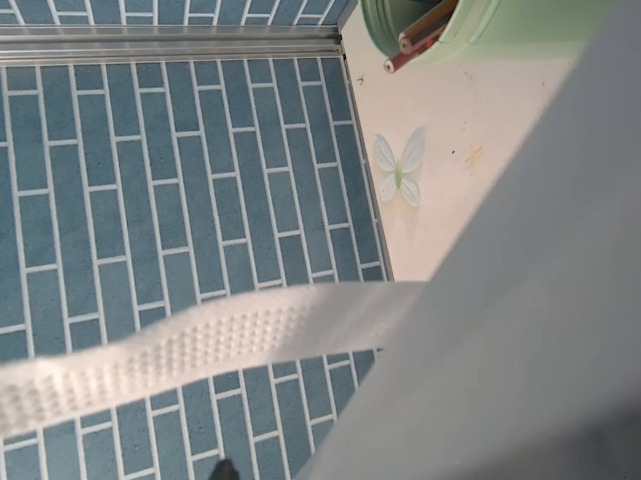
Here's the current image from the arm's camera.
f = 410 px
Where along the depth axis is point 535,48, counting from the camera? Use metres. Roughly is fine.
0.25 m
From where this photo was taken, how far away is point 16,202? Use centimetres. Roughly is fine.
48 cm
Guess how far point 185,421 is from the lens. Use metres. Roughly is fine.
0.52 m
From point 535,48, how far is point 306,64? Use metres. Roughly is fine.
0.47 m
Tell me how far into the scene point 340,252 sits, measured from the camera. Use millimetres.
641 mm
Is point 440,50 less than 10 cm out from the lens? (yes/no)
no
